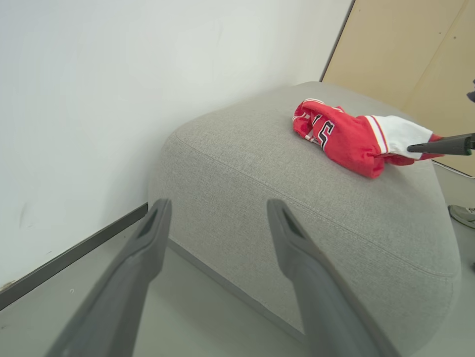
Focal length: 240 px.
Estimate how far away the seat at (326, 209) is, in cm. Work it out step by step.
True size ≈ 51.9 cm
Edge pixels: (195, 119), (457, 299)
Size in the image = √((457 - 195)² + (299 - 119)²) = 318 px
Distance from the camera = focal length · true size / size in the image = 240 · 51.9 / 318 = 39.2 cm
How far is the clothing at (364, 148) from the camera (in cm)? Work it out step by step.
True size ≈ 10.8 cm
Edge pixels: (359, 174), (371, 115)
Size in the image = √((371 - 359)² + (174 - 115)²) = 60 px
Distance from the camera = focal length · true size / size in the image = 240 · 10.8 / 60 = 43.2 cm
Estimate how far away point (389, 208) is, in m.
0.371
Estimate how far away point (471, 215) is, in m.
1.100
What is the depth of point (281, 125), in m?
0.517
